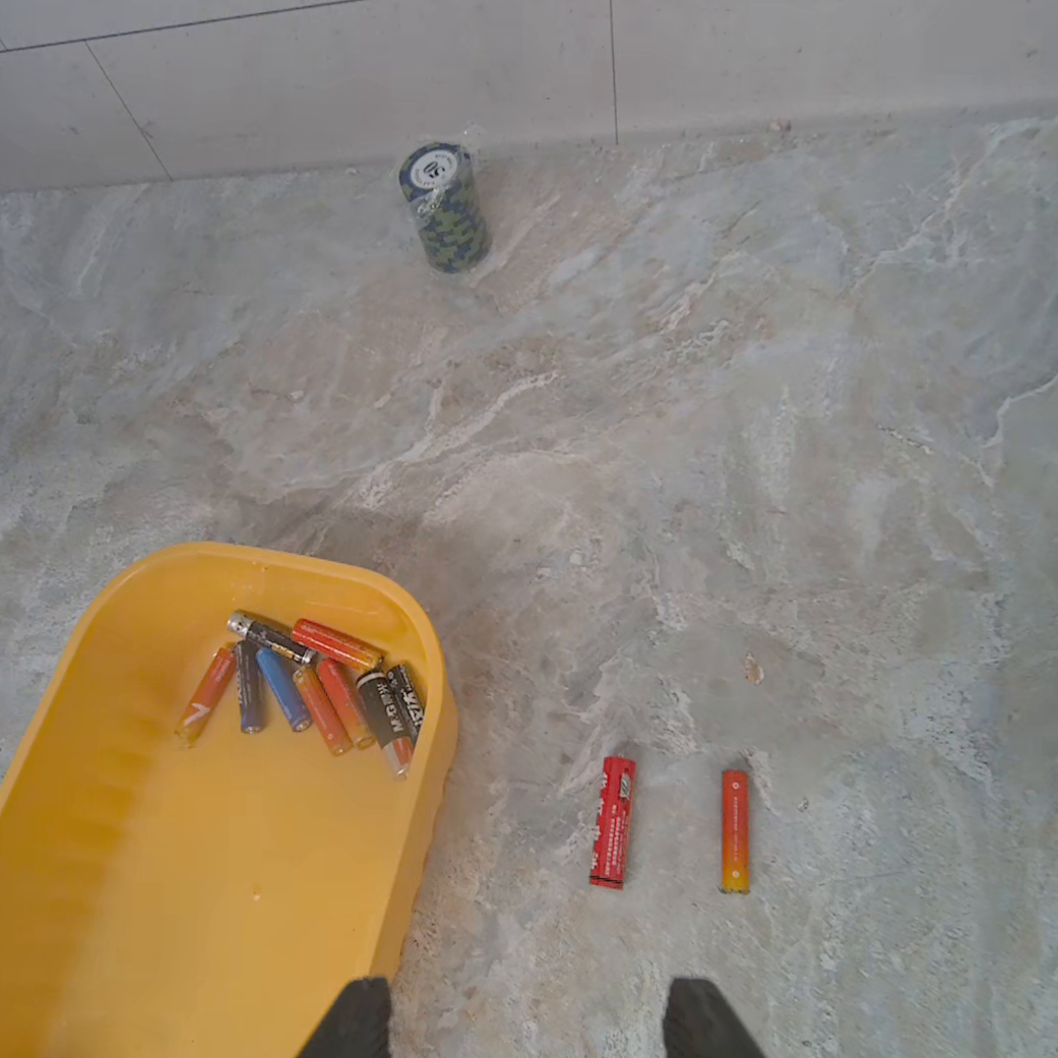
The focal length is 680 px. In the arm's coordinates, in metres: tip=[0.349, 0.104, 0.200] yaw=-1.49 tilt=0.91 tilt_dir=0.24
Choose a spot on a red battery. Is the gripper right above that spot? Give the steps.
Red battery: pixel (613, 822)
Where the gripper would land: (623, 975)
Error right in the picture ≈ 0.000 m
Error up in the picture ≈ 0.051 m
Picture right, in the arm's axes = (cos(yaw), sin(yaw)) = (cos(-1.49), sin(-1.49)) = (0.081, -0.997)
Picture up, in the arm's axes = (-sin(yaw), cos(yaw)) = (0.997, 0.081)
Move = error right × picture right + error up × picture up = 0.000 × (0.081, -0.997) + 0.051 × (0.997, 0.081) = (0.051, 0.004) m
New position = tip + move = (0.349, 0.104) + (0.051, 0.004) = (0.400, 0.108) m
Distance to move = √(0.051² + 0.004²) = 0.051 m
Lined up (within 0.02 m)? 0.051 ≥ 0.02, so no
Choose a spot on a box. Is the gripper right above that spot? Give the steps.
Box: pixel (171, 924)
Where the gripper would land: (623, 975)
Error right in the picture ≈ -0.199 m
Error up in the picture ≈ 0.017 m
Picture right, in the arm's axes = (cos(yaw), sin(yaw)) = (cos(-1.49), sin(-1.49)) = (0.081, -0.997)
Picture up, in the arm's axes = (-sin(yaw), cos(yaw)) = (0.997, 0.081)
Move = error right × picture right + error up × picture up = -0.199 × (0.081, -0.997) + 0.017 × (0.997, 0.081) = (0.001, 0.200) m
New position = tip + move = (0.349, 0.104) + (0.001, 0.200) = (0.350, 0.304) m
Distance to move = √(0.001² + 0.200²) = 0.200 m
Lined up (within 0.02 m)? 0.200 ≥ 0.02, so no
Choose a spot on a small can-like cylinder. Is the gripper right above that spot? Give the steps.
Small can-like cylinder: pixel (445, 207)
Where the gripper would land: (623, 975)
Error right in the picture ≈ -0.074 m
Error up in the picture ≈ 0.352 m
Picture right, in the arm's axes = (cos(yaw), sin(yaw)) = (cos(-1.49), sin(-1.49)) = (0.081, -0.997)
Picture up, in the arm's axes = (-sin(yaw), cos(yaw)) = (0.997, 0.081)
Move = error right × picture right + error up × picture up = -0.074 × (0.081, -0.997) + 0.352 × (0.997, 0.081) = (0.345, 0.102) m
New position = tip + move = (0.349, 0.104) + (0.345, 0.102) = (0.694, 0.206) m
Distance to move = √(0.345² + 0.102²) = 0.360 m
Lined up (within 0.02 m)? 0.360 ≥ 0.02, so no
